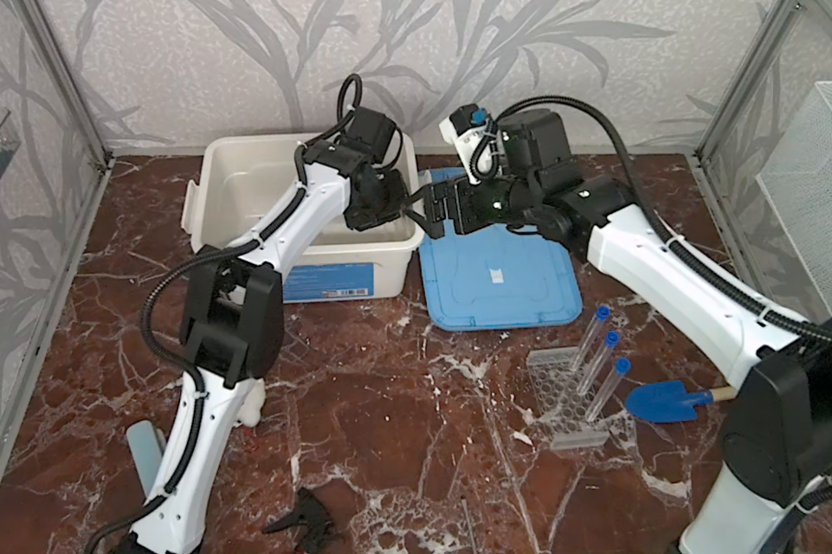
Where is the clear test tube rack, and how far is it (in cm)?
(558, 406), 91.6 cm
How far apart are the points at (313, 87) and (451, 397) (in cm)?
59.7
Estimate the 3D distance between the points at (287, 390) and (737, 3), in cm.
94.4
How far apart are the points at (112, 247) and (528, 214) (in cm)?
75.9
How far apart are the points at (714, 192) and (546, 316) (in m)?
0.50
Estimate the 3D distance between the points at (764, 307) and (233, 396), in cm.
48.8
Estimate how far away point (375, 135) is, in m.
0.86
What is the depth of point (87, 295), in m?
1.04
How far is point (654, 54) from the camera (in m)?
1.12
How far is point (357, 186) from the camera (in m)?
0.80
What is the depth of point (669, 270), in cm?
54.0
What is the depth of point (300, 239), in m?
0.70
